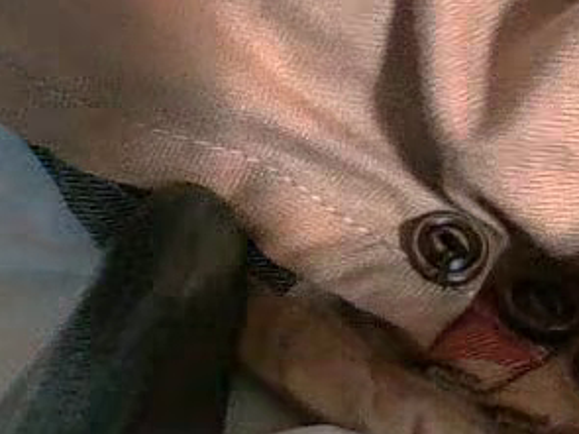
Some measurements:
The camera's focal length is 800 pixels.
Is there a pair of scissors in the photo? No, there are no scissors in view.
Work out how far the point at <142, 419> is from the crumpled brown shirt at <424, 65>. About 5.0cm
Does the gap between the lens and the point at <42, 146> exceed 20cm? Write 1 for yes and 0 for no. 0
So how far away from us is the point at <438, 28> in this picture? About 9.0cm
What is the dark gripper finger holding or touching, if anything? The edge of some tan cloth
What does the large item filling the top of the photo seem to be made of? It seems to be made of woven fabric.
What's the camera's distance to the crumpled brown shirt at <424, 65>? About 9.1cm
